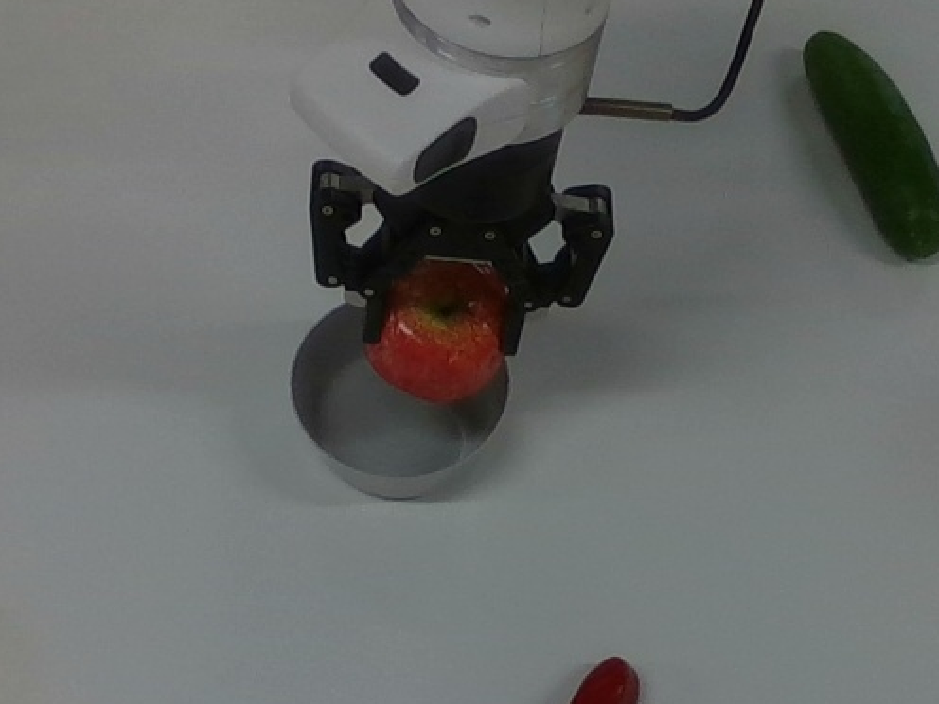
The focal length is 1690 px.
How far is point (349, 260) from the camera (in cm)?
80.8
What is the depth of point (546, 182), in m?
0.743
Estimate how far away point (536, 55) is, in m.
0.653
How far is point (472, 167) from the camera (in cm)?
71.1
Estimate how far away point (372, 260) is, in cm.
80.2
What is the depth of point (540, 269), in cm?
82.4
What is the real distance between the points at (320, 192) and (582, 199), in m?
0.121
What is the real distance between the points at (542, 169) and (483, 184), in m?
0.030
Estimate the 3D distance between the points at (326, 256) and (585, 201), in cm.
12.4
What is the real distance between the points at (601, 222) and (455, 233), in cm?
6.7
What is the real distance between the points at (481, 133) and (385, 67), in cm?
4.6
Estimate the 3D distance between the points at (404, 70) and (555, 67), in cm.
6.0
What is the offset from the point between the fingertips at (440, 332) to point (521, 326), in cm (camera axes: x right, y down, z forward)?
4.1, 0.0, -2.0
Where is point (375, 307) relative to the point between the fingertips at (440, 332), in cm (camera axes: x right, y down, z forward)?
-3.1, -0.8, -3.4
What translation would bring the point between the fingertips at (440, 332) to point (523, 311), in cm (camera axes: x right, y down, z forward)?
4.2, -0.6, -3.0
